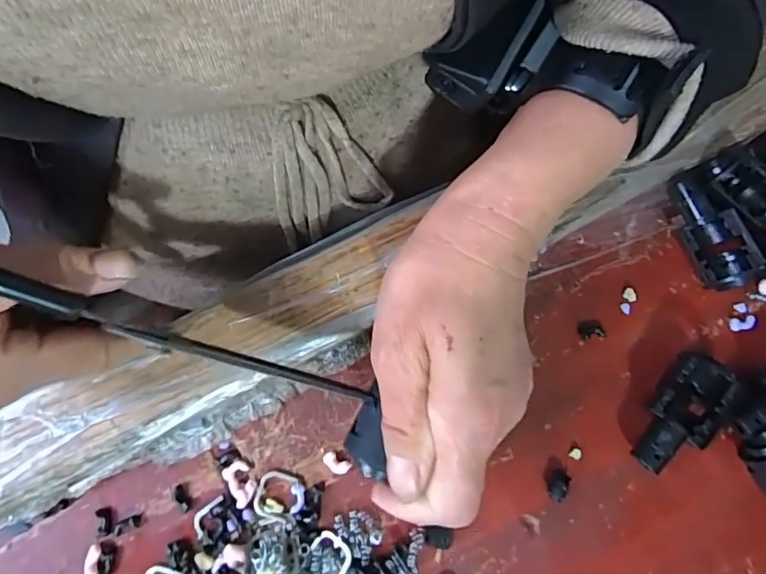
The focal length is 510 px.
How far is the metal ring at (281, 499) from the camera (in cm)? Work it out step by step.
Edges: (254, 495), (305, 495)
Real size ~ 2.3 cm
Size in the image = 305 - 254 = 51 px
Depth = focal length * real size / size in the image = 510 * 2.3 / 51 = 23.0 cm
